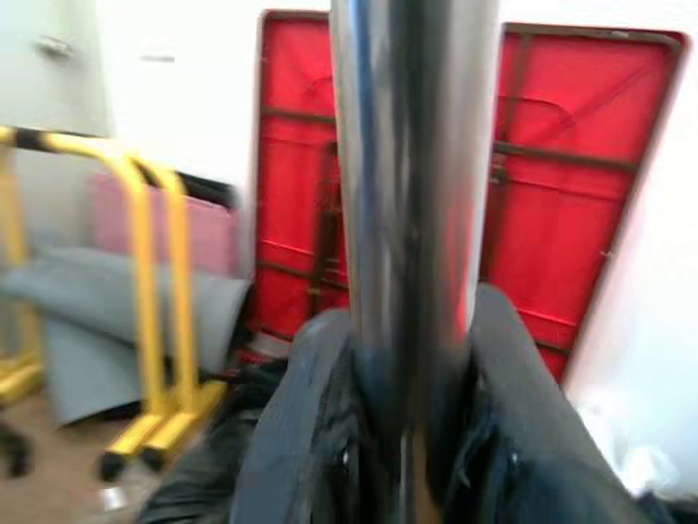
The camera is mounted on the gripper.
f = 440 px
Which of these is closer to the viewer: the spot at x=158, y=407 or the pole at x=414, y=197?
Options: the spot at x=158, y=407 | the pole at x=414, y=197
the pole at x=414, y=197
Which of these is closer to the viewer: the spot at x=188, y=356 or the spot at x=343, y=349?
Options: the spot at x=343, y=349 | the spot at x=188, y=356
the spot at x=343, y=349
Which of these is closer to the viewer: the spot at x=153, y=499 or the spot at x=385, y=56?
Options: the spot at x=385, y=56 | the spot at x=153, y=499
the spot at x=385, y=56
